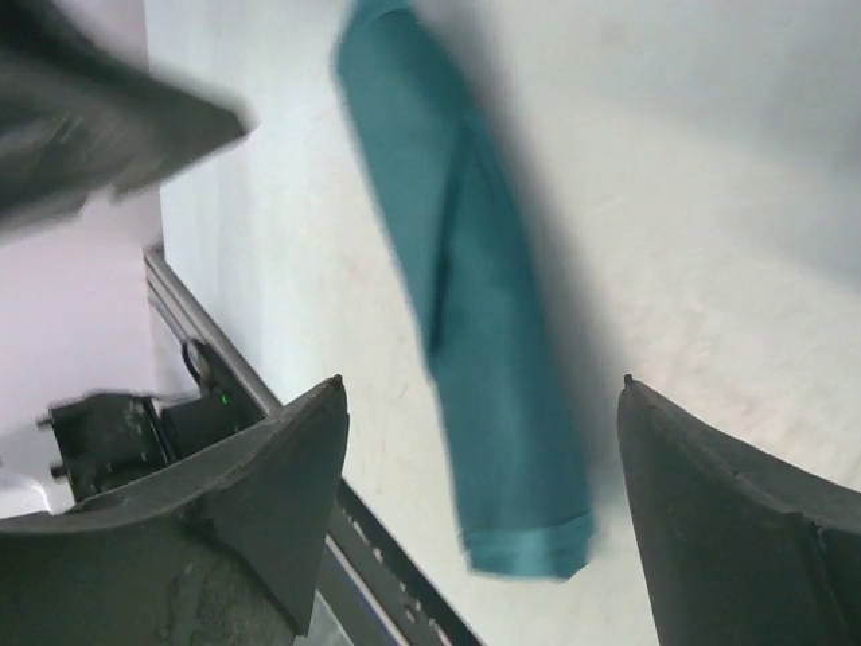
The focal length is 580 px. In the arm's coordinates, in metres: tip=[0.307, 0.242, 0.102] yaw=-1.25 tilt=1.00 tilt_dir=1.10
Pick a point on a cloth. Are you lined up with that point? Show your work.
Cloth: at (433, 167)
Spot straight below the gripper: (663, 330)
Offset right in the image ≈ -0.093 m
Offset up in the image ≈ 0.057 m
Image right, in the arm's axes = (cos(yaw), sin(yaw)) = (cos(-1.25), sin(-1.25)) = (0.315, -0.949)
Image up, in the arm's axes = (-sin(yaw), cos(yaw)) = (0.949, 0.315)
Move = offset right × image right + offset up × image up = -0.093 × (0.315, -0.949) + 0.057 × (0.949, 0.315) = (0.025, 0.106) m
Target = tip + move = (0.307, 0.242) + (0.025, 0.106) = (0.332, 0.348) m
Length of the move = √(0.025² + 0.106²) = 0.109 m
Lined up (within 0.02 m)? 0.109 ≥ 0.02, so no
